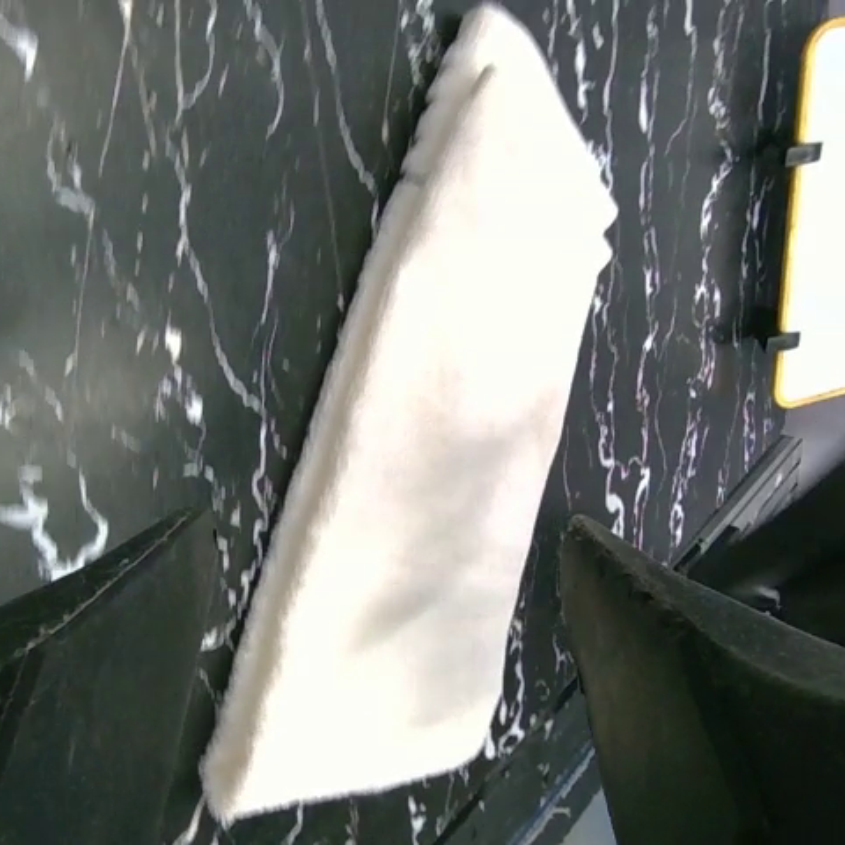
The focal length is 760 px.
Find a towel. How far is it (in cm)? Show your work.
Position in the image: (361, 696)
Opposite edges: (330, 796), (550, 77)
Span in pixels = √((550 - 330)² + (796 - 77)²) = 752 px
True span ≈ 30.0 cm
Distance from the camera = focal length · true span / span in pixels = 760 · 30.0 / 752 = 30.3 cm
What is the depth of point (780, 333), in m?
0.61
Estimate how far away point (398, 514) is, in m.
0.29
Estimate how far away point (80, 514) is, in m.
0.21
